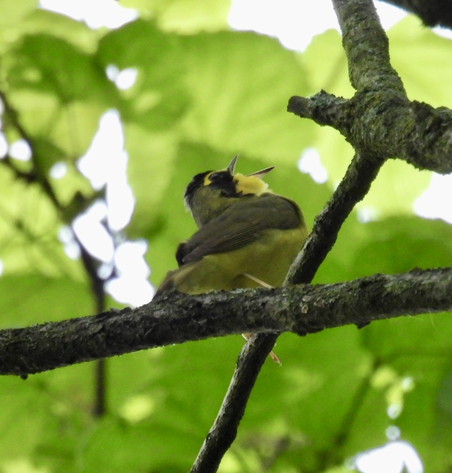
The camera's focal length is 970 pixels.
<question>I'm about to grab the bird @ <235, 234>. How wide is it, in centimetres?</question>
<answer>6.3</answer>
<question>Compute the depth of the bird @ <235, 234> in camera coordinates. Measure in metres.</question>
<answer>0.458</answer>
